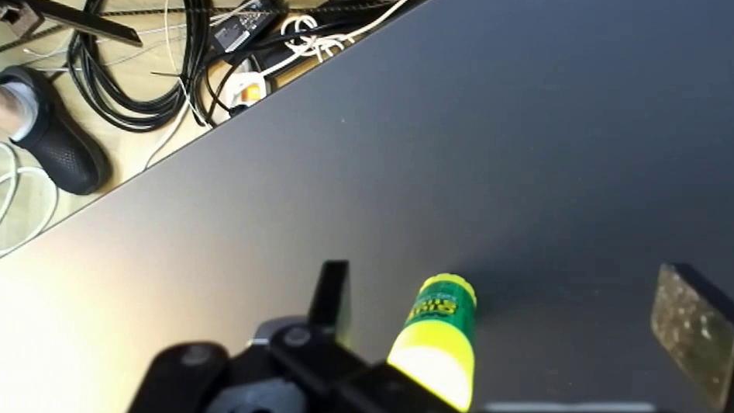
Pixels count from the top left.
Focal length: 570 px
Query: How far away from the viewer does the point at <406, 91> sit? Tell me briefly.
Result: Estimated at 292 millimetres.
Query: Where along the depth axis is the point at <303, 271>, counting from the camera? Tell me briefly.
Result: Roughly 312 millimetres.
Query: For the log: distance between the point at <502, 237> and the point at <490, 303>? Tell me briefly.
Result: That's roughly 35 millimetres.
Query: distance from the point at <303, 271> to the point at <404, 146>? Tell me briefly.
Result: Around 87 millimetres, point to point.
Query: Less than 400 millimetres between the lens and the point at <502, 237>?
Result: Yes.
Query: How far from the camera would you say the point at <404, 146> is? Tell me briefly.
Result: Approximately 294 millimetres.
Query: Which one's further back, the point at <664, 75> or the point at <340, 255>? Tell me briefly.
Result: The point at <340, 255> sits farther back.
